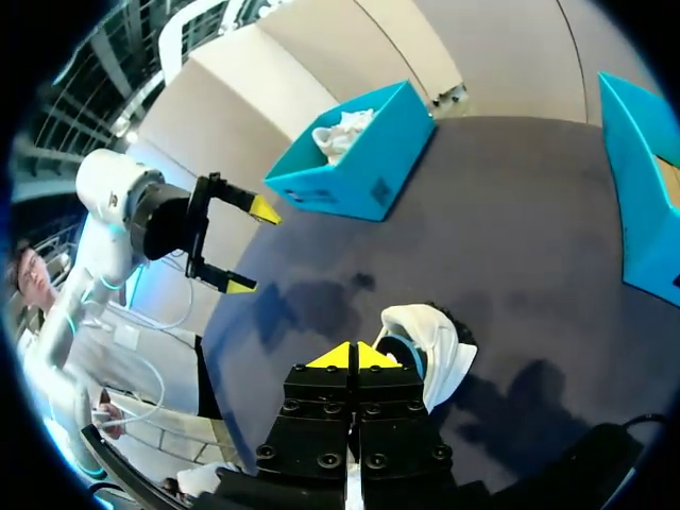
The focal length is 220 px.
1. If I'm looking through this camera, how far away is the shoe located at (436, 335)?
About 0.5 feet.
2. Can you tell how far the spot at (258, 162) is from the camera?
About 4.8 feet.
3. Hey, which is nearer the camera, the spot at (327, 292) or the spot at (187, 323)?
The spot at (327, 292).
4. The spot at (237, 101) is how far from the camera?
About 3.6 feet.
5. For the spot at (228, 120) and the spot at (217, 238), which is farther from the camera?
The spot at (217, 238).
